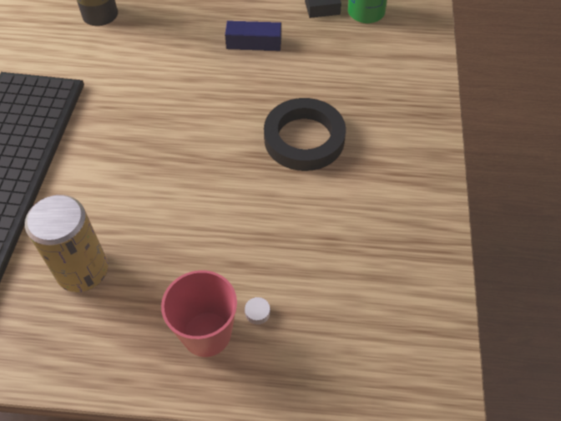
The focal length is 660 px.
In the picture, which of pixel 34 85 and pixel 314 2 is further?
pixel 314 2

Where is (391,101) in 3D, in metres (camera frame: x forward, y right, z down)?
(0.987, 0.165, -0.163)

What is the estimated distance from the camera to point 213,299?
771 millimetres

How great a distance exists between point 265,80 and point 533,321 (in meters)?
1.10

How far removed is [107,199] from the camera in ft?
2.93

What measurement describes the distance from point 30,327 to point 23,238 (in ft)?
0.42

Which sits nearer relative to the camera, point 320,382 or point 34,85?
point 320,382

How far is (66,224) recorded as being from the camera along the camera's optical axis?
2.378 ft

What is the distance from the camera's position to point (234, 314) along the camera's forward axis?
0.71 metres

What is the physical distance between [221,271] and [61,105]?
1.190 ft

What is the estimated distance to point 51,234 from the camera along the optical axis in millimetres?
718

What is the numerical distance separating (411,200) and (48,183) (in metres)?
0.49

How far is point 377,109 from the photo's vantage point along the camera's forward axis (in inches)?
38.55

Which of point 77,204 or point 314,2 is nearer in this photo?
point 77,204

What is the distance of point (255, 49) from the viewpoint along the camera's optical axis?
1047 mm

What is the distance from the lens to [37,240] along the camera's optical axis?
71.7cm

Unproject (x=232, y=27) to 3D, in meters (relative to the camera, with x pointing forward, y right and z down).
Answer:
(1.033, -0.075, -0.285)
